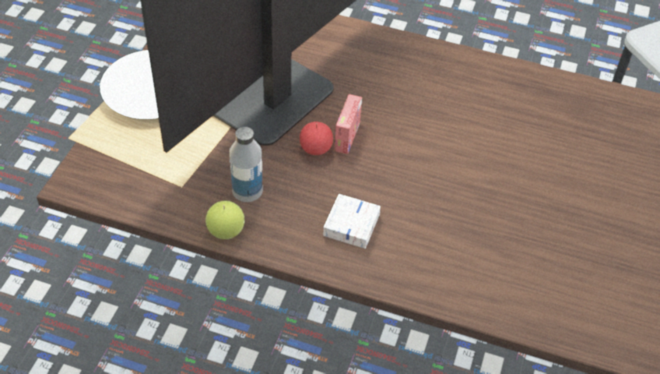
(1) Depth to the bottle @ 246,166, please. Tell me briefly.
Solution: 5.2 ft from the camera.
(2) Tell me if the box @ 348,124 is nearer to the camera than 3 ft.
Solution: No
(3) Which of these two is further from the camera: the point at 248,348, the monitor @ 230,59? Tell me briefly.
Solution: Looks like the point at 248,348.
(4) Depth to the point at 269,91, please. Tell me briefly.
Solution: 5.8 ft or so.
(5) What distance is the point at 560,26 from the camera at? Answer in a sentence.
Solution: That's 10.7 ft.
(6) Distance of the point at 307,8 from the lens? Tell me briefly.
Solution: Around 5.8 ft.
(7) Compute the depth of the point at 132,47 in camera coordinates. Answer in a sentence.
Solution: It's 10.2 ft away.
(8) please estimate depth for the point at 141,96
Tell me briefly.
Solution: Maybe 6.0 ft.
